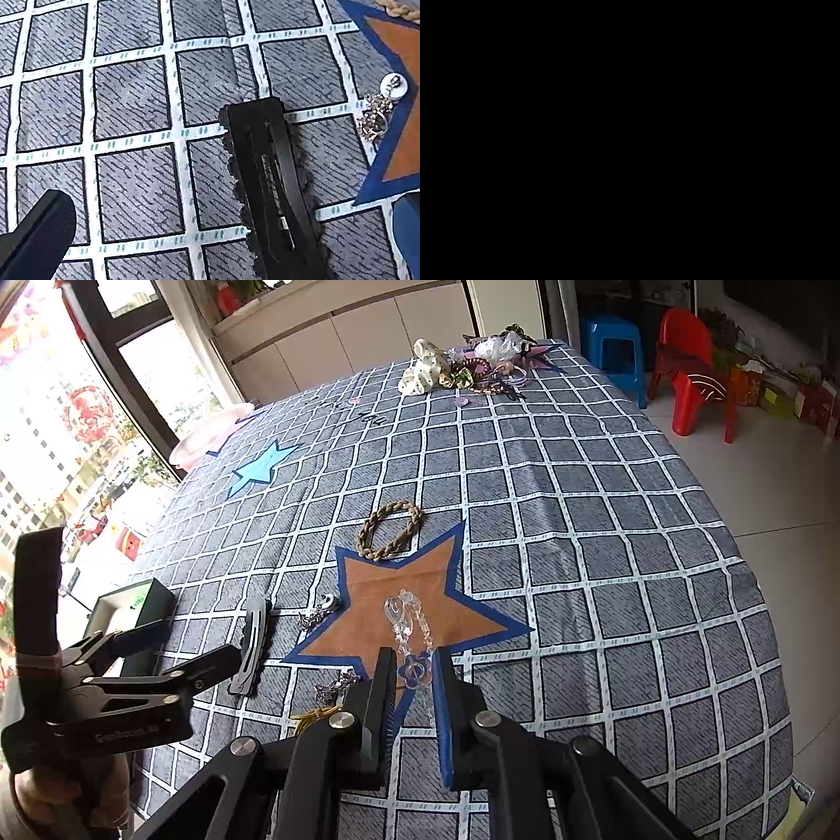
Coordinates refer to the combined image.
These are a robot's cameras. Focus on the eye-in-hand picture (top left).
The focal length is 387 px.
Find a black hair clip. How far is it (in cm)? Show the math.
Pixel: (280, 200)
Opposite edges: (243, 207), (304, 191)
Size in the image = √((304 - 243)² + (207 - 191)²) = 63 px
Physical size ≈ 2.4 cm
Distance from the camera = focal length · physical size / size in the image = 387 · 2.4 / 63 = 14.7 cm
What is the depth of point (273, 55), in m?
0.175
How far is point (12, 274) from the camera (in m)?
0.064
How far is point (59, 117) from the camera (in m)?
0.161
